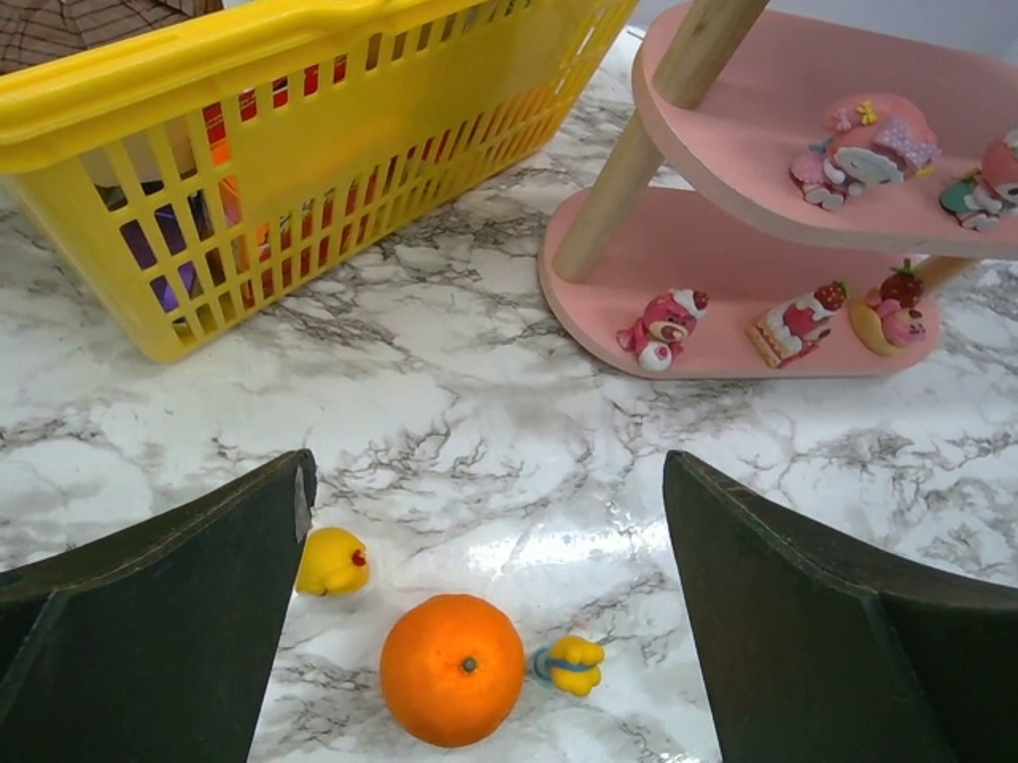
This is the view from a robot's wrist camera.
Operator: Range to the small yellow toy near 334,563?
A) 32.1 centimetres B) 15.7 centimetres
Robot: A
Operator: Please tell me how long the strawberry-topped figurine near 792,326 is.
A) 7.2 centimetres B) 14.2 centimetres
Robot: A
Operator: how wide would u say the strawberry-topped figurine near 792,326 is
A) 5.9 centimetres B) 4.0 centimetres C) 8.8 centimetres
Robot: B
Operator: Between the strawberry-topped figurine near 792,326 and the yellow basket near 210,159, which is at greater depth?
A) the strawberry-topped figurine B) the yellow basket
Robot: A
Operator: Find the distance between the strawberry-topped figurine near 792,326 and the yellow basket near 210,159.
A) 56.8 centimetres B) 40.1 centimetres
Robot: B
